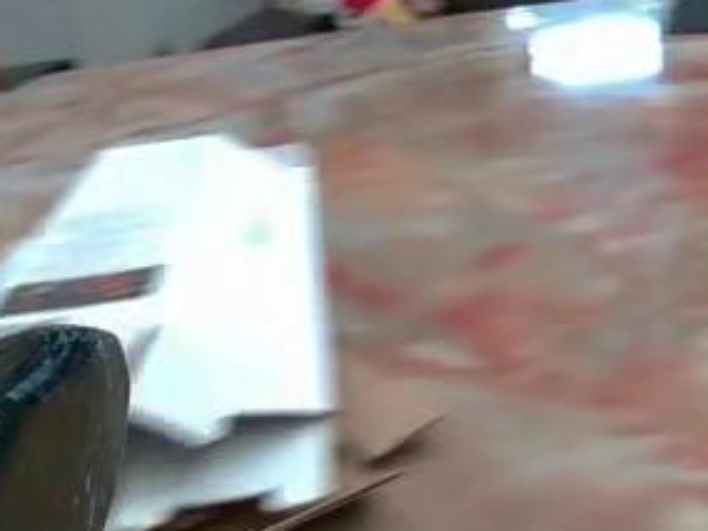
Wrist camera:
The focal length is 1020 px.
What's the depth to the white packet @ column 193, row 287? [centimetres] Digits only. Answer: 31.5
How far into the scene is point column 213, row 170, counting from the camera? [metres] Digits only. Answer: 0.457
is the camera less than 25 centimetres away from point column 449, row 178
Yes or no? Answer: no
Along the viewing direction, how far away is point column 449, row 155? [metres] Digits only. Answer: 0.555
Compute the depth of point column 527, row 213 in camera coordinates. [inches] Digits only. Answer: 17.9
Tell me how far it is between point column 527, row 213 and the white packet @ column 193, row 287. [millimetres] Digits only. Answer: 192
